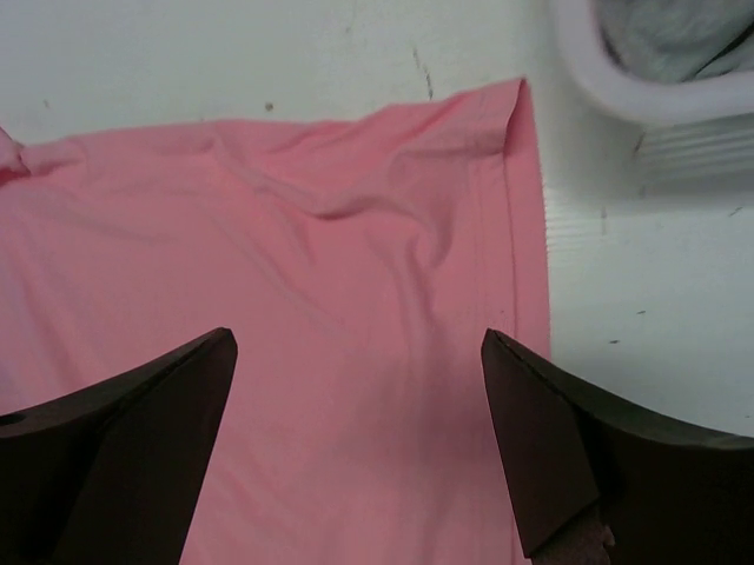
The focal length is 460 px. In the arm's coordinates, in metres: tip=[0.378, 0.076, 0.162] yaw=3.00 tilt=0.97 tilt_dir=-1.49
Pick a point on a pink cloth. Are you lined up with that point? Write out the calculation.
Pink cloth: at (359, 250)
Going straight down, the gripper lands at: (436, 328)
Gap right in the picture: about -0.050 m
Gap up in the picture: about 0.049 m
Picture right, in the arm's axes = (cos(yaw), sin(yaw)) = (cos(3.00), sin(3.00)) = (-0.990, 0.141)
Picture up, in the arm's axes = (-sin(yaw), cos(yaw)) = (-0.141, -0.990)
Move = gap right * picture right + gap up * picture up = -0.050 * (-0.990, 0.141) + 0.049 * (-0.141, -0.990) = (0.043, -0.056) m
Target = tip + move = (0.378, 0.076) + (0.043, -0.056) = (0.421, 0.020) m
Distance to move = sqrt(0.043^2 + (-0.056)^2) = 0.071 m
Lined up (within 0.02 m)? 0.071 >= 0.02, so no
